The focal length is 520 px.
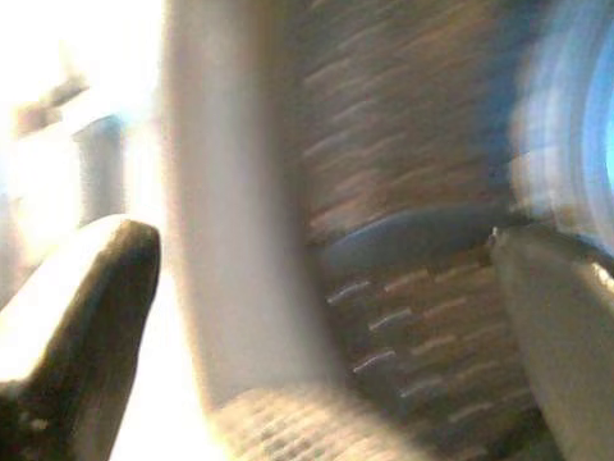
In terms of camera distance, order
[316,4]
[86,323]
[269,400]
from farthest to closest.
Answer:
[316,4] > [269,400] > [86,323]

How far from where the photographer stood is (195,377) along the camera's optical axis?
257 millimetres

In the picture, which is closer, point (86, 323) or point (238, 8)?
point (86, 323)

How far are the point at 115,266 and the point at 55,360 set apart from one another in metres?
0.018

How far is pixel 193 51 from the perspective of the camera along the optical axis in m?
0.283

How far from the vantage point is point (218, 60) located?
0.296m

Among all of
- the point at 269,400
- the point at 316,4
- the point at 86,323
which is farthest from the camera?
the point at 316,4

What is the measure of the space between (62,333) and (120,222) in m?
0.028

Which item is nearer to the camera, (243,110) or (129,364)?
(129,364)

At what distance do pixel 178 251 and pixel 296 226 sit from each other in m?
0.099

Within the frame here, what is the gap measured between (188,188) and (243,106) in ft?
0.224

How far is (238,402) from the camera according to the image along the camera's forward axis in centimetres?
25.7

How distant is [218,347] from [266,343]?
0.030m

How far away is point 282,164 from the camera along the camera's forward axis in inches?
13.76

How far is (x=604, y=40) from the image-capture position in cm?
53.4

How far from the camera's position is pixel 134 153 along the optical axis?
0.901 ft

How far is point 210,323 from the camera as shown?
272 millimetres

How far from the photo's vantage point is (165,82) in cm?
27.3

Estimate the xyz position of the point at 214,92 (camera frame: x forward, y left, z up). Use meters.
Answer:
(0.294, 0.053, 0.078)

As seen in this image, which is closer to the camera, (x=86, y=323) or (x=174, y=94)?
(x=86, y=323)

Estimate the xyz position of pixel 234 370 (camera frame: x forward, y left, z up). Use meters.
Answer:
(0.268, 0.038, -0.073)

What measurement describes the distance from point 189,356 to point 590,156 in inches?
19.10

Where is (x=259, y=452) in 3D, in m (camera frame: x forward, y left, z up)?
(0.232, 0.022, -0.100)
